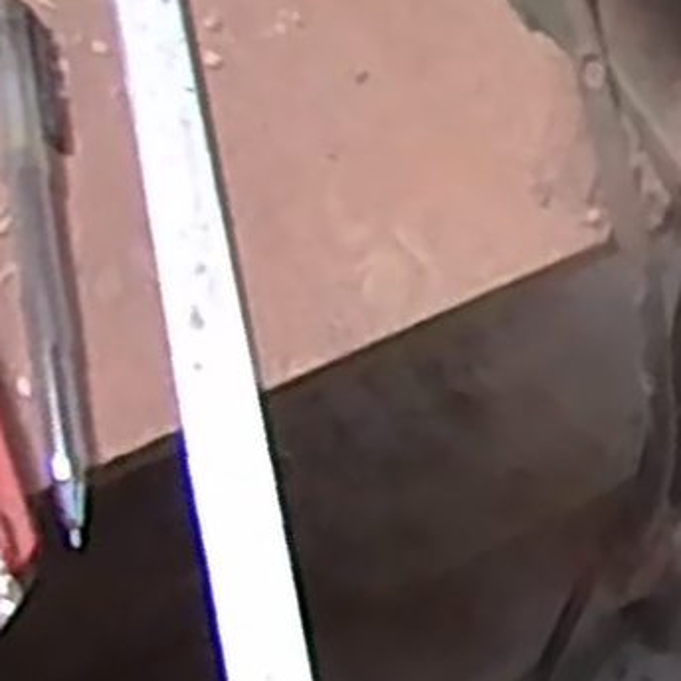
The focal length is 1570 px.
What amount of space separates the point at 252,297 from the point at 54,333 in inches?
1.81

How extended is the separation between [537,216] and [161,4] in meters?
0.110

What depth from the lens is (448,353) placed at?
110.1 cm

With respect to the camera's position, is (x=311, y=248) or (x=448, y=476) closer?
(x=311, y=248)

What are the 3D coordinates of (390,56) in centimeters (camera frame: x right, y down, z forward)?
(1.3, -7.0, 39.6)

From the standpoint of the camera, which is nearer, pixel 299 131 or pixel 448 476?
pixel 299 131

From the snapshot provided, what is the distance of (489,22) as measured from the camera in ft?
1.302

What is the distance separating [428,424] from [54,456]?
775 mm

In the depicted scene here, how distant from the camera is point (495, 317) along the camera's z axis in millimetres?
1117

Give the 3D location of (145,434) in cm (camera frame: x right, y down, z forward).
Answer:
(-4.4, 2.2, 36.0)

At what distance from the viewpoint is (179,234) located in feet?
1.212

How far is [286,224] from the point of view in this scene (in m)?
0.379

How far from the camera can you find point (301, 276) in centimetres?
37.2

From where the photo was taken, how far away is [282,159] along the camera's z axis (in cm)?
38.7

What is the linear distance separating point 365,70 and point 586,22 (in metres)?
0.058

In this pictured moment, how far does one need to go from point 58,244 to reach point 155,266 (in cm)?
2.3

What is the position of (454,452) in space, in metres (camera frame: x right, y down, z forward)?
(0.083, 0.081, 1.136)

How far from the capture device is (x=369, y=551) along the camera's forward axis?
1.127m

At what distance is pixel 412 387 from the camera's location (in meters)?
1.086

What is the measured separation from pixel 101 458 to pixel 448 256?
9.2 cm

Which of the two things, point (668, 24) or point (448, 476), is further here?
point (448, 476)
